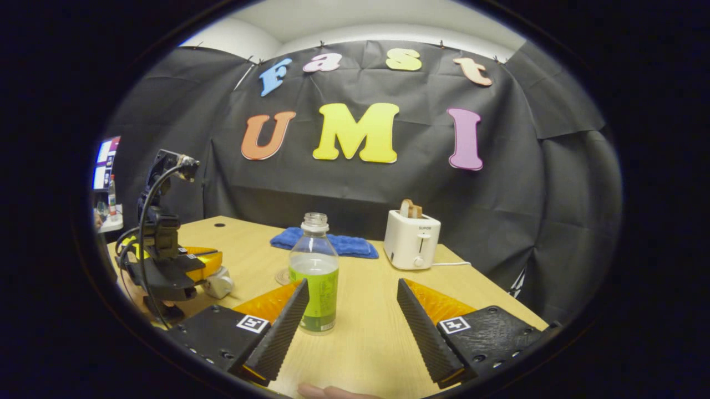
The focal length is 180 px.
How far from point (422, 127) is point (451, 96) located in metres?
0.271

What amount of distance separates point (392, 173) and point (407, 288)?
0.614 metres

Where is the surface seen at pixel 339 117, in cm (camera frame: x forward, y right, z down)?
(71.9, -8.1, -44.5)

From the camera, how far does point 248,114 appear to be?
83.0 centimetres

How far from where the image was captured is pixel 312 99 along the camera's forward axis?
2.464 feet

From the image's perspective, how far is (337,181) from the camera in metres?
0.731

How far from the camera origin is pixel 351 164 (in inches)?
28.33

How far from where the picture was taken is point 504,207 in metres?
0.568

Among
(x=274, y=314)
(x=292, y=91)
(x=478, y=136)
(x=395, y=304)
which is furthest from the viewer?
(x=292, y=91)

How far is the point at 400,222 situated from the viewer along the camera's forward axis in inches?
18.98

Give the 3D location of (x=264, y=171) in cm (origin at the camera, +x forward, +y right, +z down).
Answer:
(79.9, -47.0, -18.4)

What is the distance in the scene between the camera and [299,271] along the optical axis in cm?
17.5

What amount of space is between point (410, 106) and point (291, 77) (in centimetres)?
77.5

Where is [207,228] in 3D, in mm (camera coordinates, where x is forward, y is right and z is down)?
(563, -656, 124)

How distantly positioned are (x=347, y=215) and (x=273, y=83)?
107.4cm

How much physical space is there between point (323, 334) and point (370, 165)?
25.79 inches

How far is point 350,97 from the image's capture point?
2.324ft

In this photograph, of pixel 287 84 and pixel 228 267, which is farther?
pixel 287 84

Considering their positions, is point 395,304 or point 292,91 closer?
point 395,304

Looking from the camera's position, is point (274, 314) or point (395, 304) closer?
point (274, 314)

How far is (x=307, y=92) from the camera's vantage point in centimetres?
76.1

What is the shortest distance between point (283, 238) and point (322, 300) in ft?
1.411

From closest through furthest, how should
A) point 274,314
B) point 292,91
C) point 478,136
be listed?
point 274,314
point 478,136
point 292,91
